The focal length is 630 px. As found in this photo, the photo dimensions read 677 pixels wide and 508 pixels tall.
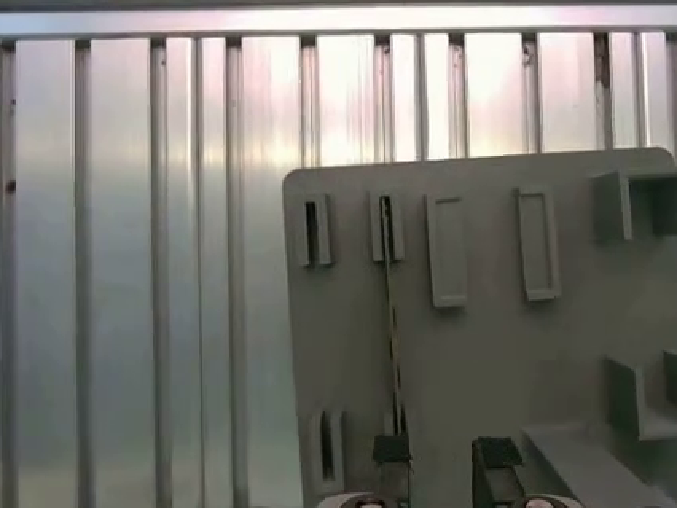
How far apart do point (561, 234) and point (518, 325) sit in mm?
52

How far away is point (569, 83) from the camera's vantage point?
325 mm

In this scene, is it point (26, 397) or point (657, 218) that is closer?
point (657, 218)

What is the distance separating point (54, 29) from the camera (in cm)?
34.1

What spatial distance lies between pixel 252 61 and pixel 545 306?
20.2 centimetres

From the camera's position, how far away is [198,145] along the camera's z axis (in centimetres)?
34.1

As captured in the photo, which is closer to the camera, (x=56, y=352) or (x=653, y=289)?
(x=653, y=289)

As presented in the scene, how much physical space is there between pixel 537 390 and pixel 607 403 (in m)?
0.037

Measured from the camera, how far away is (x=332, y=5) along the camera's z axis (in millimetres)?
338

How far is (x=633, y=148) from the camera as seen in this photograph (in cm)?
31.9

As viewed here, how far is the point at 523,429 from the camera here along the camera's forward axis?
0.323 metres

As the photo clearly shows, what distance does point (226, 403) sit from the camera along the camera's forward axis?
340 millimetres

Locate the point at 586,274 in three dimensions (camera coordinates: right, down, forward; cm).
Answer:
(12.9, 1.1, 31.9)

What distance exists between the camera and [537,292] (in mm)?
311

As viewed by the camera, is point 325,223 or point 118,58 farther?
point 118,58

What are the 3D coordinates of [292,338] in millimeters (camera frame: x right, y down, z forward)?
(-23, 43, 331)

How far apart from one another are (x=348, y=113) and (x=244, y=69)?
2.37 inches
